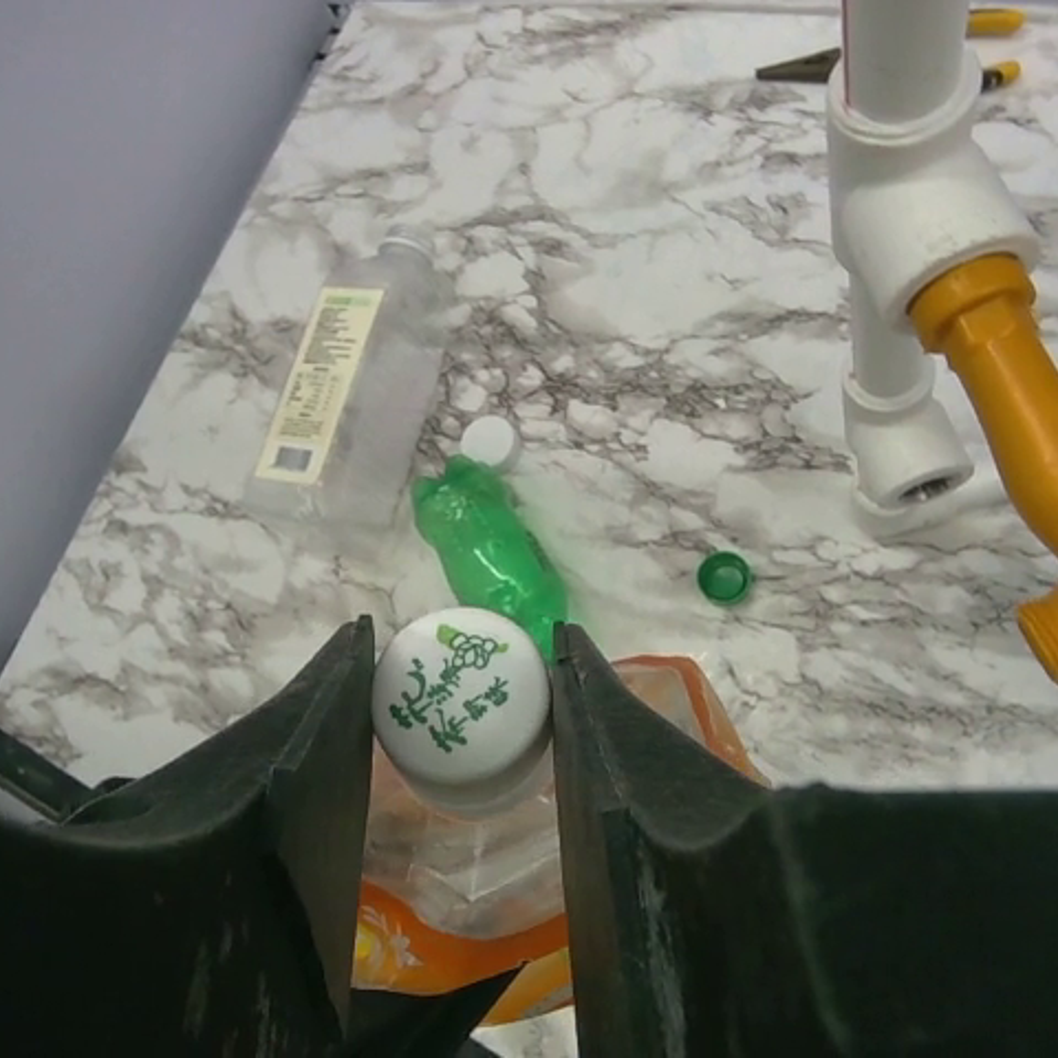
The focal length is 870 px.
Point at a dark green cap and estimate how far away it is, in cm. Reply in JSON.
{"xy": [726, 578], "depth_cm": 49.7}
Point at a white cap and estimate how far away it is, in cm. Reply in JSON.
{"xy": [461, 702], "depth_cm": 13.0}
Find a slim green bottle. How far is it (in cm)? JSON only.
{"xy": [488, 552], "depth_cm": 50.6}
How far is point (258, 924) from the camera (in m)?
0.07
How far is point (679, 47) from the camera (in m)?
0.65
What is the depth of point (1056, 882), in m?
0.03
